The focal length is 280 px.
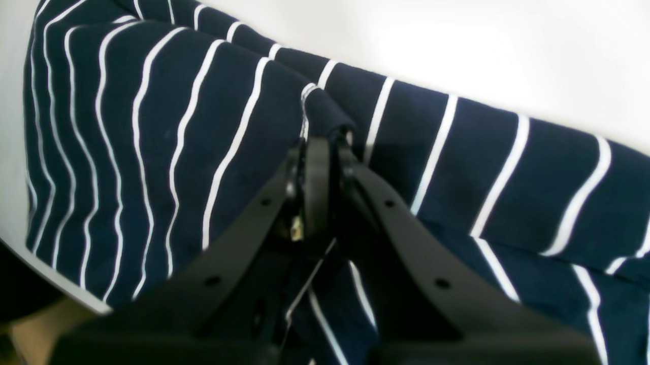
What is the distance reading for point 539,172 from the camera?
0.111 metres

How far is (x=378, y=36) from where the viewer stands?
0.412ft

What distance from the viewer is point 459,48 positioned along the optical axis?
0.383ft

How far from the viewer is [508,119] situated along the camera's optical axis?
0.374 ft

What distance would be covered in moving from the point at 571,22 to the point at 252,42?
14.0cm

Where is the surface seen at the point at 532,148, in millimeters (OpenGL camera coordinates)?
(83, 14, -111)

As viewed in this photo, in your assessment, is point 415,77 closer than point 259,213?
No

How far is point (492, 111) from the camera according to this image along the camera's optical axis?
0.116 m

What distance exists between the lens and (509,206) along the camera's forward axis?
4.27 inches

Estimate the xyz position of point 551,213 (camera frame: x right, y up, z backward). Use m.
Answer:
(0.088, -0.012, -0.108)

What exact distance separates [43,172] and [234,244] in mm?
251

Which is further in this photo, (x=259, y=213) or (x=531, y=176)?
(x=531, y=176)

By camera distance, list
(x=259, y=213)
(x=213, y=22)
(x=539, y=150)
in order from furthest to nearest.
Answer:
(x=213, y=22) > (x=539, y=150) > (x=259, y=213)

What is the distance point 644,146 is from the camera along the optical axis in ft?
0.347

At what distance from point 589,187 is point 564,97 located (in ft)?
0.121

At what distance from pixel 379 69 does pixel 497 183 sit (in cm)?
7.1

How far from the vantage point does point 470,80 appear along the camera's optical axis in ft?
0.388
